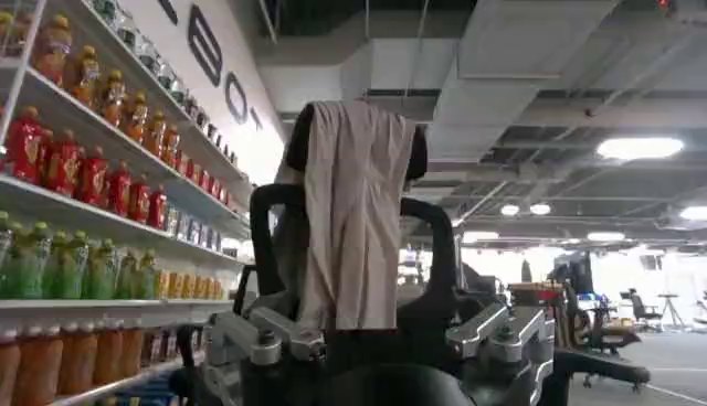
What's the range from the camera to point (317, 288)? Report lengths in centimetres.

Point (317, 288) sits about 55.7 cm away.

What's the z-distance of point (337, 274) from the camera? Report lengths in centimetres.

The camera is 57.2 cm from point (337, 274).

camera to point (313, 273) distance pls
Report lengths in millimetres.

Estimated at 557 mm.

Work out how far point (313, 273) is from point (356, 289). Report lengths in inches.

Roughly 2.8 in.

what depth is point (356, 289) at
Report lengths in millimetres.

Its depth is about 556 mm.

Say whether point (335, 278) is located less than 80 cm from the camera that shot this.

Yes

